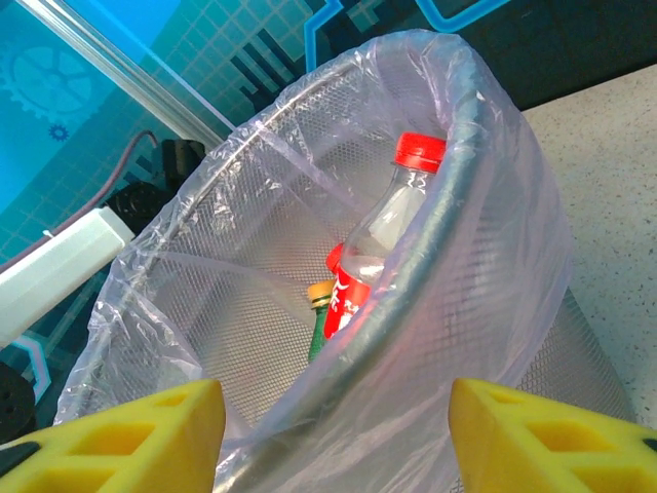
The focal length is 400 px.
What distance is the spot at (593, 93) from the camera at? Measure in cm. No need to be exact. 47cm.
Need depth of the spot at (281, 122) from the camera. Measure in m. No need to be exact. 0.29m.
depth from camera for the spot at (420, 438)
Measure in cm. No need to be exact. 11cm.
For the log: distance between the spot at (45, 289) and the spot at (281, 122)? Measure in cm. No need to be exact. 32cm.
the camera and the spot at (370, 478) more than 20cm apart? No.
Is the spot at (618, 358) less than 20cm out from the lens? No.
